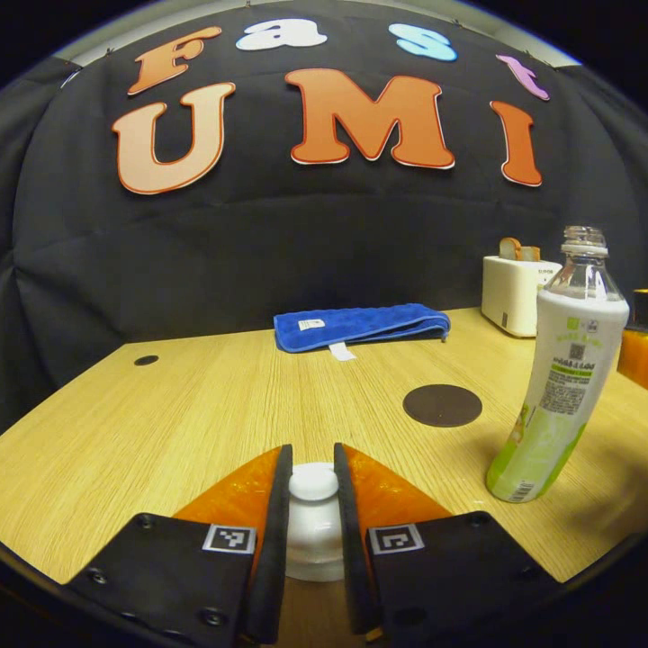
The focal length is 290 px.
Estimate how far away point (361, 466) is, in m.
0.122
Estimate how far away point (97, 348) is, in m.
0.681
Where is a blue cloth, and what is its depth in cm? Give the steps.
Pixel: (310, 329)
Edge pixels: (276, 334), (447, 317)
Apparent span = sqrt((447 - 276)^2 + (334 - 317)^2) = 172 px
Real span ≈ 36.6 cm
Depth = focal length * real span / apparent span = 290 * 36.6 / 172 = 61.7 cm
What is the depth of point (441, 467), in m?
0.215
